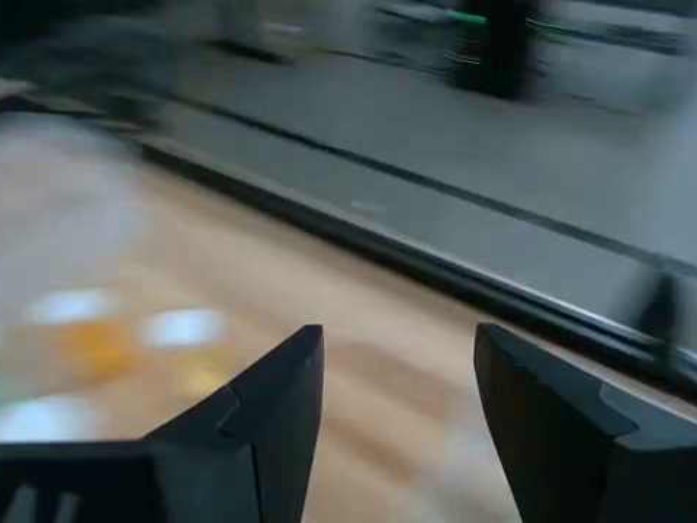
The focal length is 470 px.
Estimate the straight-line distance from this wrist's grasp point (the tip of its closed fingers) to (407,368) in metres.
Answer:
0.21

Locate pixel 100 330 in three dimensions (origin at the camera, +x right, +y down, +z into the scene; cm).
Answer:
(-17.5, 4.9, 33.7)

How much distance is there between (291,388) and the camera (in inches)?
2.93

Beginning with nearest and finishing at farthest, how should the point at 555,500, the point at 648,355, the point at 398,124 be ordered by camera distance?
1. the point at 555,500
2. the point at 648,355
3. the point at 398,124

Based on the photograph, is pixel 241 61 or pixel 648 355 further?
pixel 241 61

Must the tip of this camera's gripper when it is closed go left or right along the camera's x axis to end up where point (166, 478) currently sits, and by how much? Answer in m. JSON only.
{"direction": "left", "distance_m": 0.029}

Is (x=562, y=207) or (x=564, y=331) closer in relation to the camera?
(x=564, y=331)

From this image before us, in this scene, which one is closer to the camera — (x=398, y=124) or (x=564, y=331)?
(x=564, y=331)

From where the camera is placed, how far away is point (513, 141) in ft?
7.11

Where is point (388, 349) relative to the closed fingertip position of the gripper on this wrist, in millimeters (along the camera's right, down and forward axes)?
(13, 41, 210)

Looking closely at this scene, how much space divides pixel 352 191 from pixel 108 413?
1661mm

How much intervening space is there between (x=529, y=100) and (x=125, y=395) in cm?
247.4

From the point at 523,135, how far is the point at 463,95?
478 mm

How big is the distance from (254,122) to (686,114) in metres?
2.14

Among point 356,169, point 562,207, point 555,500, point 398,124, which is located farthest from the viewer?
point 398,124

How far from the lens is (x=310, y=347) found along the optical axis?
91 mm

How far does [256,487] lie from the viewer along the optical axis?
0.195 feet

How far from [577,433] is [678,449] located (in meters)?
0.02

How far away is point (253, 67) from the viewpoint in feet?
9.18

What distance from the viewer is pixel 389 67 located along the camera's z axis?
2.78m

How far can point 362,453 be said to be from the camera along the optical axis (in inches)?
10.55

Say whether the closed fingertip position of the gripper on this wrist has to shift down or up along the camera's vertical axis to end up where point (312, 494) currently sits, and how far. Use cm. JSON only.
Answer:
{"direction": "down", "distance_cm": 10.7}

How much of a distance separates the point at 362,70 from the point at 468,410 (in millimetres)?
2770

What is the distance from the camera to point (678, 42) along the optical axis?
245.2 centimetres

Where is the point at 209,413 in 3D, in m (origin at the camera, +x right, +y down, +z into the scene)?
(-0.019, 0.021, 0.065)

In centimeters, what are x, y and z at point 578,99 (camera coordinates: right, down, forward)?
(118.4, -83.4, 236.2)

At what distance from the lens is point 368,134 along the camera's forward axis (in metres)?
2.23
